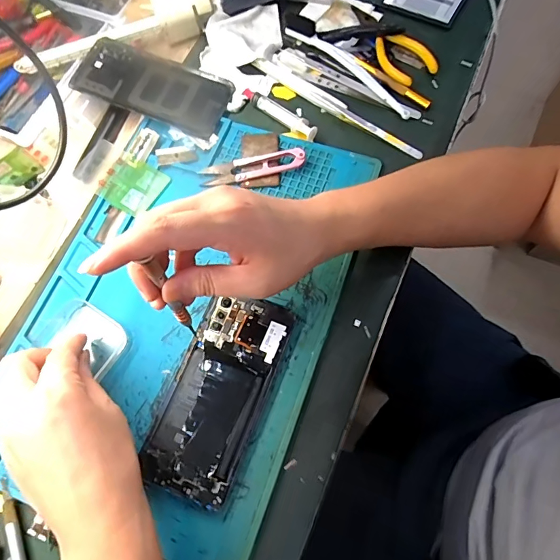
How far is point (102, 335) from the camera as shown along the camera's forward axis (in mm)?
348

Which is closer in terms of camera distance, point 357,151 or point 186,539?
point 186,539

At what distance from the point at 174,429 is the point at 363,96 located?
0.363m

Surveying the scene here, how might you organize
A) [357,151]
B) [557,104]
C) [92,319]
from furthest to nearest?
[557,104], [357,151], [92,319]

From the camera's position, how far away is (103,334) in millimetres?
348

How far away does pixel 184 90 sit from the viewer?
42.3 centimetres

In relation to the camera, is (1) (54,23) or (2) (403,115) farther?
(1) (54,23)

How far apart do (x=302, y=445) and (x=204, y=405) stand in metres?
0.082

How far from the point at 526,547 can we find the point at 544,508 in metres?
0.034

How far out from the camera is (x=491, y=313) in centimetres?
127.6

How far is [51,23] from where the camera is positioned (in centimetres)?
47.2

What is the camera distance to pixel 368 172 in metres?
0.387

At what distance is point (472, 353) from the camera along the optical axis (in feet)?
1.793

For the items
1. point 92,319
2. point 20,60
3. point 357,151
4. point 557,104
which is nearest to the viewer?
point 92,319

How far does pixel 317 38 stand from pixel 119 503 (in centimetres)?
45.2

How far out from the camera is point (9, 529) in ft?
0.976

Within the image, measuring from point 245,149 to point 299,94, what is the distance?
3.52 inches

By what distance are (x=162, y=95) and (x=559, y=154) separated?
37.6cm

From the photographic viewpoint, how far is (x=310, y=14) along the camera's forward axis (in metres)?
0.470

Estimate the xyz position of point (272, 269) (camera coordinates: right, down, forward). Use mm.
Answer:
(-5, -7, 258)

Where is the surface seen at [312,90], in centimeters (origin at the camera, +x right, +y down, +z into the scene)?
(3.4, -19.8, 42.1)

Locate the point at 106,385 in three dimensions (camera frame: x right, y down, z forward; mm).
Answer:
(-144, 87, 335)
